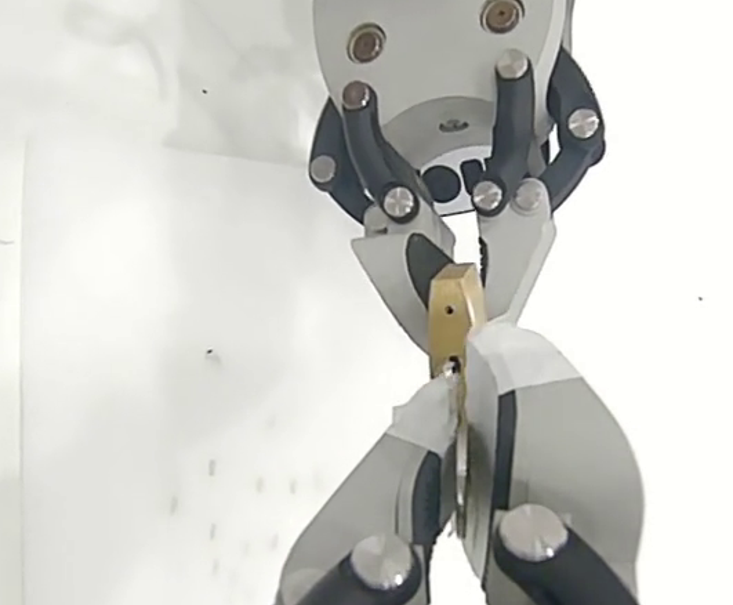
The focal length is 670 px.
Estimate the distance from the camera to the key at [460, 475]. 11.0cm
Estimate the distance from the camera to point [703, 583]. 46.9cm
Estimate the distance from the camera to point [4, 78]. 28.2cm
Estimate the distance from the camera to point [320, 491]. 32.3cm
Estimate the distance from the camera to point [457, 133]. 20.1cm
